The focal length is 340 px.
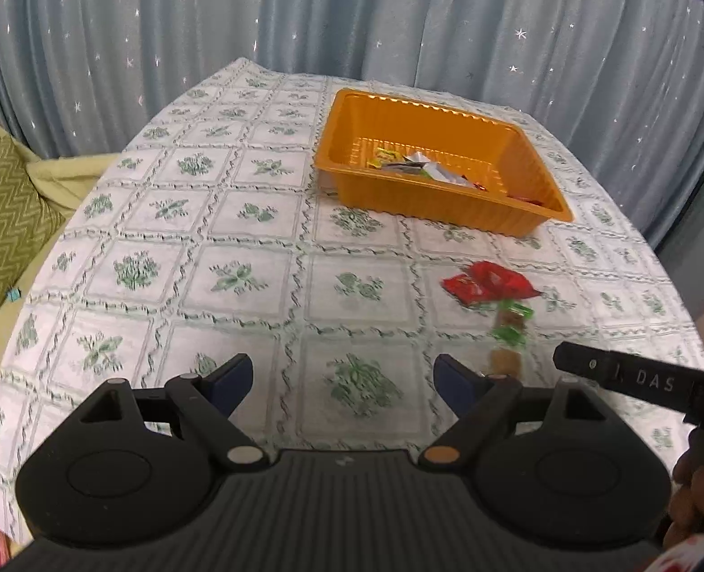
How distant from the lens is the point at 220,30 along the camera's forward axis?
58.2cm

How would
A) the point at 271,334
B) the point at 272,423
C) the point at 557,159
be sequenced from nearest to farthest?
the point at 272,423 < the point at 271,334 < the point at 557,159

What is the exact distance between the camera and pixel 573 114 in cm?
76.9

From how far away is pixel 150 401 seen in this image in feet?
0.266

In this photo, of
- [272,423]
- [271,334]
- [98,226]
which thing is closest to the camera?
[272,423]

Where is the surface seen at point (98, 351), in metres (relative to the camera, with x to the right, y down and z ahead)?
(-0.193, 0.052, 0.201)

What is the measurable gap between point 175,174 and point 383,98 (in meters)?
0.287

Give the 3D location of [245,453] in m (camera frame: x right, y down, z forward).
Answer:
(-0.022, 0.034, 0.060)

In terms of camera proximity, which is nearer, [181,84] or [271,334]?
[271,334]

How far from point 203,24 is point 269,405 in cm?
83.8

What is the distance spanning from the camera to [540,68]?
0.635m

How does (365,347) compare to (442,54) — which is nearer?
(365,347)

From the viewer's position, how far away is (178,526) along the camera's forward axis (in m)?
0.038

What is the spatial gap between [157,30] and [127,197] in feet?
1.995

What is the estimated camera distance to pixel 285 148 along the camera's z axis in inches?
15.89

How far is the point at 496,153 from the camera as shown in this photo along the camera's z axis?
436mm

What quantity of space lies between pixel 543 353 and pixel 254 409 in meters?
0.235

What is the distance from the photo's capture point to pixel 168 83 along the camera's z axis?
0.661m

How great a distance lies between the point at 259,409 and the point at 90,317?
16.6 centimetres

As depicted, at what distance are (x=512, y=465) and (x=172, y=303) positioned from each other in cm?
25.6

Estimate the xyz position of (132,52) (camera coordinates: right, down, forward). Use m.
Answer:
(-0.544, -0.579, 0.549)

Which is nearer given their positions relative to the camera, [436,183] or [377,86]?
[436,183]

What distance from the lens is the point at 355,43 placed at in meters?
0.653
